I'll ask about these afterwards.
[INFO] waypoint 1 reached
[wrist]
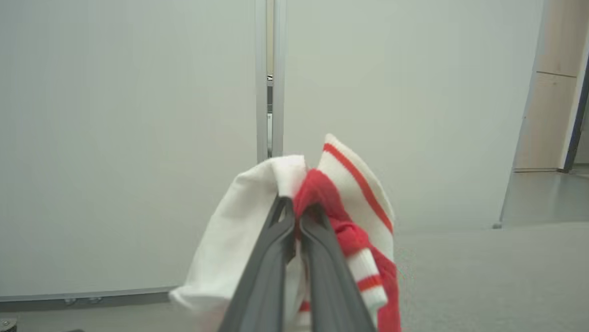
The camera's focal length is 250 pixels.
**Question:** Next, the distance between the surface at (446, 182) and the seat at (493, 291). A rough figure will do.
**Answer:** ~628 millimetres

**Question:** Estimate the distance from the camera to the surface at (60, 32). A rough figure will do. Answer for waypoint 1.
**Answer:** ~619 millimetres

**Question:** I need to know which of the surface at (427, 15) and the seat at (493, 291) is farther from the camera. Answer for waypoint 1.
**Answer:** The surface at (427, 15)

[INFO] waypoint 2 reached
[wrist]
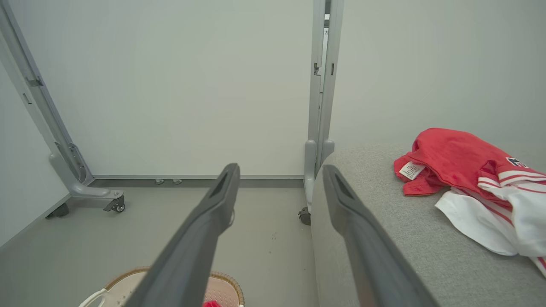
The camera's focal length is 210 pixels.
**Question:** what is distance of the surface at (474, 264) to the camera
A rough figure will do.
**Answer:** ~217 millimetres

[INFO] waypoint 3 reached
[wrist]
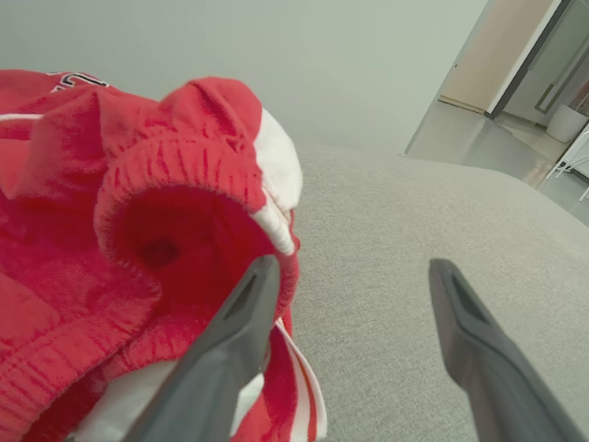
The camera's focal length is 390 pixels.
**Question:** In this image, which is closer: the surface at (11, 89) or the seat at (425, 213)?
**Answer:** The surface at (11, 89)

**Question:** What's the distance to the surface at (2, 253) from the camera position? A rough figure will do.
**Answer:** ~139 millimetres

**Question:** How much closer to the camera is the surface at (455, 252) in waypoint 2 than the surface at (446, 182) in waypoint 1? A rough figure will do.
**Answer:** 707 millimetres

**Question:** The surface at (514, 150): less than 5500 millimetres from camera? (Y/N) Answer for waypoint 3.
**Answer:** Y

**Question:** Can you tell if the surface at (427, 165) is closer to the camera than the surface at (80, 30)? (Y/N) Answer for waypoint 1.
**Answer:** N

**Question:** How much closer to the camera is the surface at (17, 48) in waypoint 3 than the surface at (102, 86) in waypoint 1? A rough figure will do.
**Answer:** 117 millimetres

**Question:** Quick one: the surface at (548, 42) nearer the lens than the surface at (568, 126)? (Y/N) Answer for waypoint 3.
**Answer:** Y

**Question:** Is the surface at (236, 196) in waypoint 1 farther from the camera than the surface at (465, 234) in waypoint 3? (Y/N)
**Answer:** N

